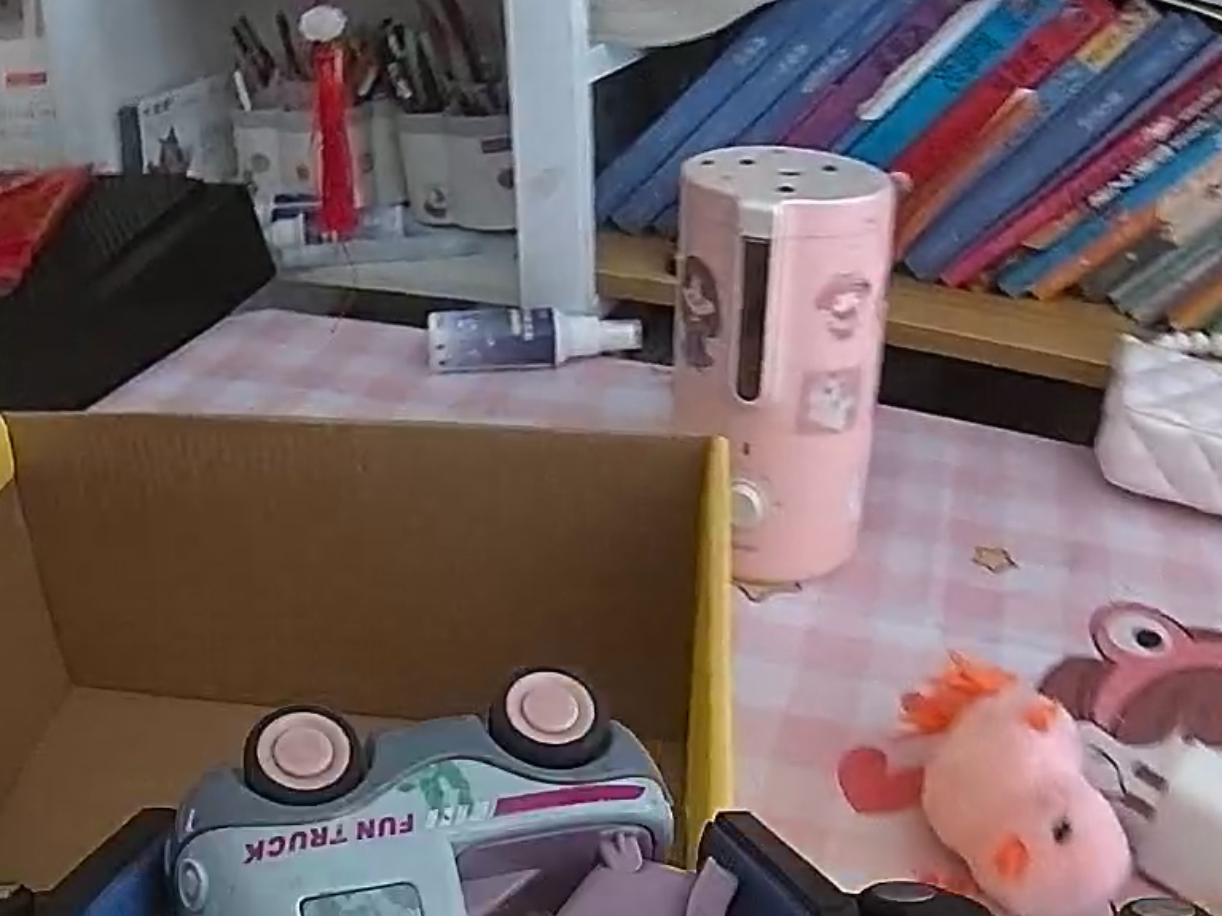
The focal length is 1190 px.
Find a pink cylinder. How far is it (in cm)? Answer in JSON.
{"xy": [779, 230], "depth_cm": 39.7}
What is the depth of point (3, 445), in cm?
38.2
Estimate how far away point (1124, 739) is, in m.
0.385
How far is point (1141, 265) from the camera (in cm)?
59.6
